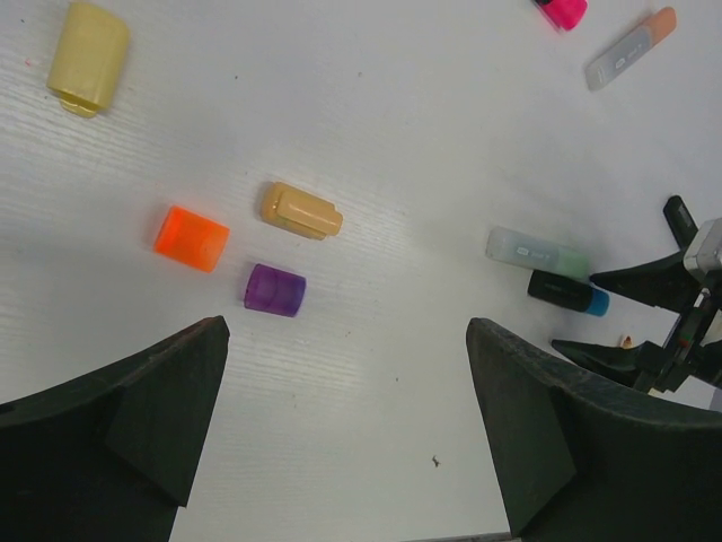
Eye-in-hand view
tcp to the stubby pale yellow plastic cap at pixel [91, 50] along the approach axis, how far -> 11.2 centimeters
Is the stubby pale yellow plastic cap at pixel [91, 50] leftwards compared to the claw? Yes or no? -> yes
